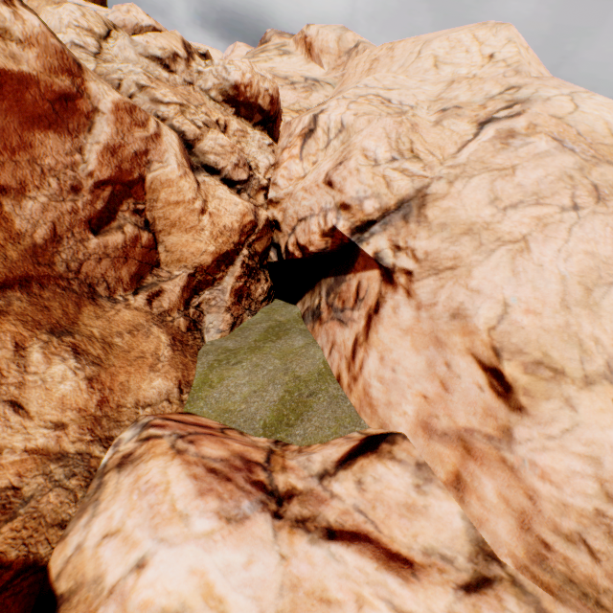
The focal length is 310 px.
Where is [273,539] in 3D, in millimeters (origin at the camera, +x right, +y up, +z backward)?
(-607, -4286, -5633)

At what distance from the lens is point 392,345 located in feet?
27.0

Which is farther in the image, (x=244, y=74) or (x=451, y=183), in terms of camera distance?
(x=244, y=74)

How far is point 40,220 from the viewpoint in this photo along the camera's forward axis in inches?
260

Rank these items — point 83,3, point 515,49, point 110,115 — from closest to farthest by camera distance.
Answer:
point 110,115 < point 515,49 < point 83,3

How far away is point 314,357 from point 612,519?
811 cm

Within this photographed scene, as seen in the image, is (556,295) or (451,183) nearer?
(556,295)

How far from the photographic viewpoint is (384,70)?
1641 centimetres

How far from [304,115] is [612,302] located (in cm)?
1210

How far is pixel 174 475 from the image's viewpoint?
6.09 metres

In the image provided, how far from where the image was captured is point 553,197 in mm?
7344

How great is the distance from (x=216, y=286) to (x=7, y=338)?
7.07 metres

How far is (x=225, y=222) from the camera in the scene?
10.8 m

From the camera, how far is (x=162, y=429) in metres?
7.28

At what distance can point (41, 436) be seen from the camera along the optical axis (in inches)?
225

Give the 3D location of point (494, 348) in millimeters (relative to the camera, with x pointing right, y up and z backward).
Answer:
(3828, -847, -6234)

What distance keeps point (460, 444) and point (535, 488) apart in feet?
4.48

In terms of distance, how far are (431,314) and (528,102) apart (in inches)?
291

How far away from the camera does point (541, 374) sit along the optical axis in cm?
558

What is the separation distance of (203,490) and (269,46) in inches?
1508

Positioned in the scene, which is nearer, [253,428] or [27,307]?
[27,307]

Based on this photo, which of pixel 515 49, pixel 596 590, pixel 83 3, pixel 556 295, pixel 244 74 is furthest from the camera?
pixel 83 3

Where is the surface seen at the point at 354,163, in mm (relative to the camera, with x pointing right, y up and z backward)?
(1530, 4530, -9695)
